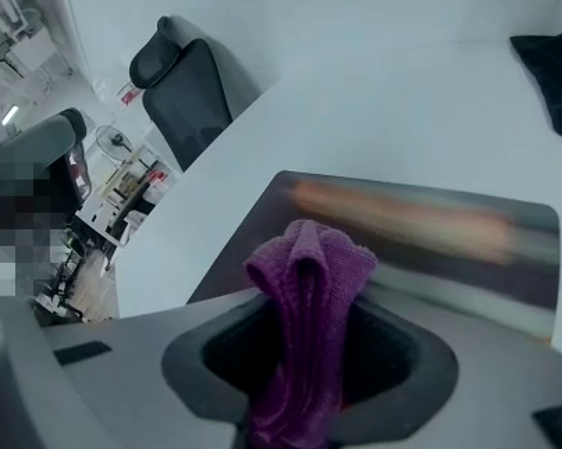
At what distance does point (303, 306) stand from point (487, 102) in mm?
232

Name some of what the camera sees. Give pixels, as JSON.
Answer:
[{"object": "purple cloth", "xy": [309, 277]}]

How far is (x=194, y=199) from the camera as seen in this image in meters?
0.325

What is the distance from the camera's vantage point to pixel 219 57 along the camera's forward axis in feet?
1.791

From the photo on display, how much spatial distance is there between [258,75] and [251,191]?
1.602 ft

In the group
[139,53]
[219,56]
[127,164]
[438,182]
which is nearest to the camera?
[438,182]

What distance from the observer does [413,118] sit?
6.34 inches

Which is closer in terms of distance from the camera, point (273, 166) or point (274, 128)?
point (273, 166)

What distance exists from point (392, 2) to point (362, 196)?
1.118 ft

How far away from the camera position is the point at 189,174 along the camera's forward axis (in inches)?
16.17

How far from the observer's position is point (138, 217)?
186.2cm

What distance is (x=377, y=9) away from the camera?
8.18 inches

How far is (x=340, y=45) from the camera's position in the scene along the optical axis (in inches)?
12.30

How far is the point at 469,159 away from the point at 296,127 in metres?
0.223

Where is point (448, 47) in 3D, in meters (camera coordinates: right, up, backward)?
(0.246, 0.258, -0.181)

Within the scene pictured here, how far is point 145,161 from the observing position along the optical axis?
11.378ft

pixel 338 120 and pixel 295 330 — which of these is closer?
pixel 295 330

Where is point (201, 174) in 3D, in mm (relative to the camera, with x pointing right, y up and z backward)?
(-147, 86, -371)
